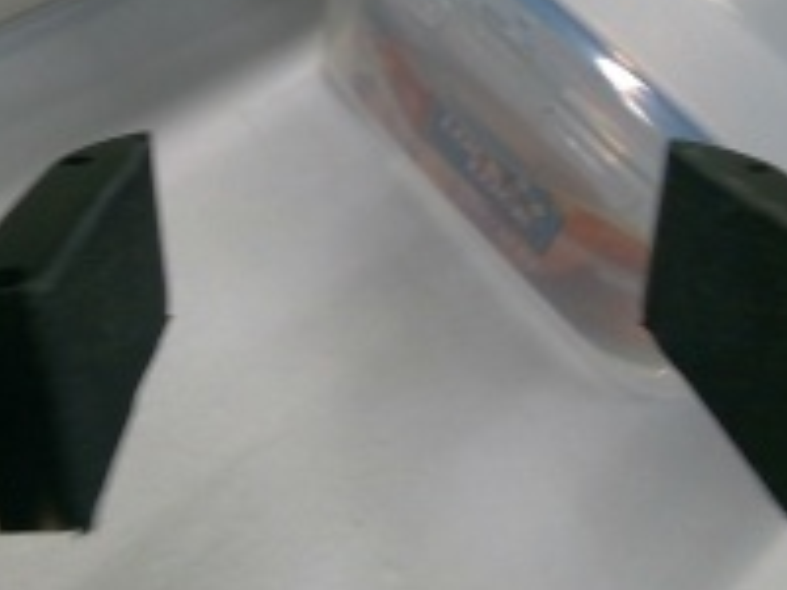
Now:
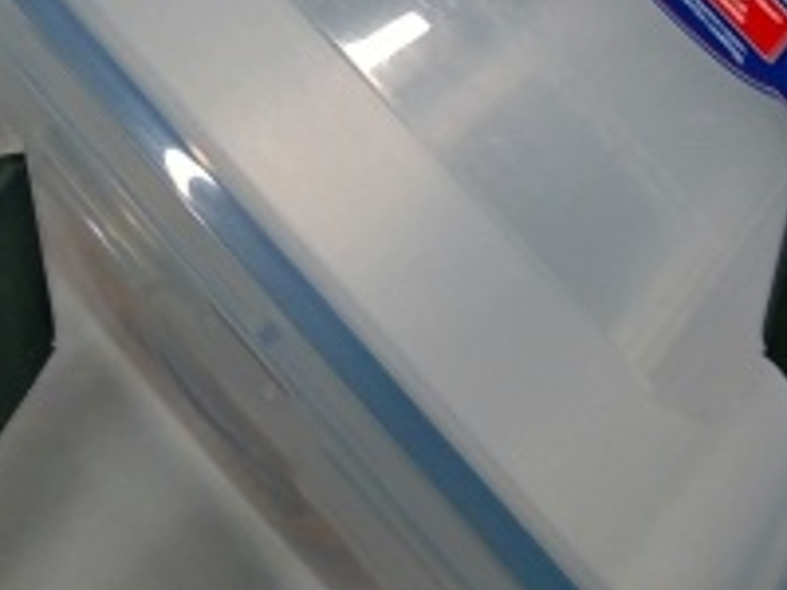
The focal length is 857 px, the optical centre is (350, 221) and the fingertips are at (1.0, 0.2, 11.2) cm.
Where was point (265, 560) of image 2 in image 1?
[516, 313]
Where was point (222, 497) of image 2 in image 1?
[483, 264]
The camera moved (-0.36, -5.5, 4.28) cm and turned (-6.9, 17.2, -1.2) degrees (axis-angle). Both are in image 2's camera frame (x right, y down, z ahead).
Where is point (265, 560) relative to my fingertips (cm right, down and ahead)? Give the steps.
Match in image 1: (516, 313)
Lens distortion: small
Without the rotation = (516, 313) rotated by (6.9, -17.2, 1.2) degrees = (255, 209)
Disparity in y = 209 - 560 = -351 px
Pixels from centre = 209 - 221 = -12 px
Depth = (focal length × move down - pixels from centre × move ahead) / disparity = (857 × (-5.5) - (-12) × 4.28) / (-351) = (-4713.5 - (-51.36)) / (-351) = -4662.14 / (-351) = 13.3 cm
Right of the camera = (x - centre x) × depth / focal length = (265 - 350) × 13.3 / 857 = -1.3 cm
Down from the camera = (y - centre y) × depth / focal length = (560 - 221) × 13.3 / 857 = 5.3 cm
From the fingertips = (right, down, depth) - fingertips = (-1.3, 5.3, 13.3) - (1.0, 0.2, 11.2) = (-2.3, 5.1, 2.1) cm
Would closing now pinch that exact spot? no
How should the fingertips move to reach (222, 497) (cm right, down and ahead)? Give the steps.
Match in image 1: (483, 264)
Lens distortion: small
Without the rotation = (483, 264) rotated by (6.9, -17.2, 1.2) degrees = (224, 160)
Disparity in y = 160 - 497 = -337 px
Pixels from centre = 160 - 221 = -61 px
Depth = (focal length × move down - pixels from centre × move ahead) / disparity = (857 × (-5.5) - (-61) × 4.28) / (-337) = (-4713.5 - (-261.08)) / (-337) = -4452.42 / (-337) = 13.2 cm
Right of the camera = (x - centre x) × depth / focal length = (222 - 350) × 13.2 / 857 = -2.0 cm
Down from the camera = (y - centre y) × depth / focal length = (497 - 221) × 13.2 / 857 = 4.3 cm
From the fingertips = (right, down, depth) - fingertips = (-2.0, 4.3, 13.2) - (1.0, 0.2, 11.2) = (-3.0, 4.1, 2.0) cm
Would closing now pinch that exact spot? no
